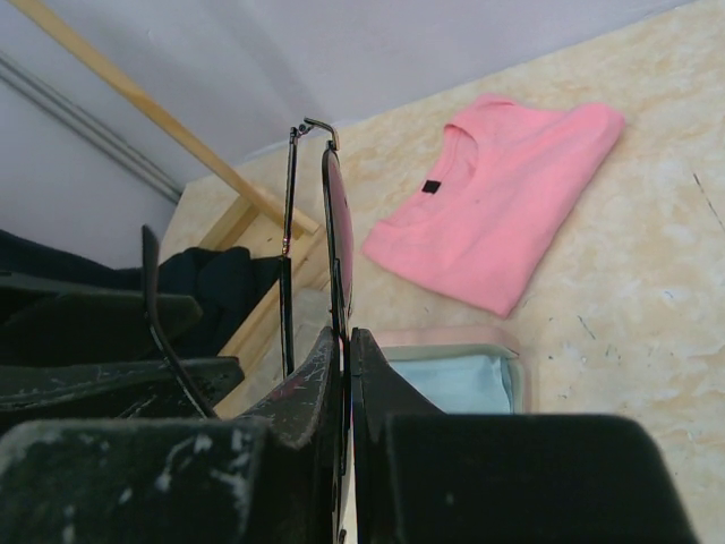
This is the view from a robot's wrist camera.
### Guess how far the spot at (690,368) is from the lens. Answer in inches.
About 12.6 inches.

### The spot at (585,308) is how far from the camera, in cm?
About 37.9 centimetres.

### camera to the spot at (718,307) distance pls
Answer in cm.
About 32.8 centimetres.

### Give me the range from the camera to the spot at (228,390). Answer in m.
About 0.177 metres.

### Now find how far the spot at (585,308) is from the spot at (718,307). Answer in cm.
About 9.1 centimetres.

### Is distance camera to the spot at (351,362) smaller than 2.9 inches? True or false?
False.

